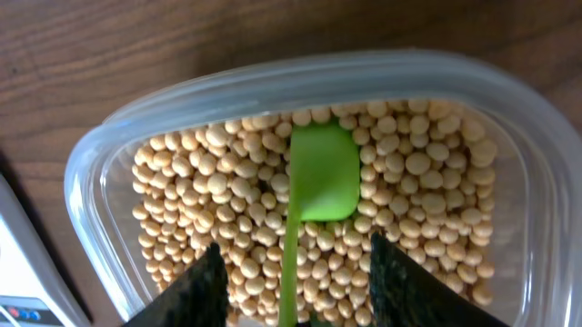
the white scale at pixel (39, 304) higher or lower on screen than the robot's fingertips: lower
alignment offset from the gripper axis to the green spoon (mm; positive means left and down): -13, -21
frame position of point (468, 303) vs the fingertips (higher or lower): lower
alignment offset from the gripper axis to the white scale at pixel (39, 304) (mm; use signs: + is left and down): +210, +141
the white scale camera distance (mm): 246
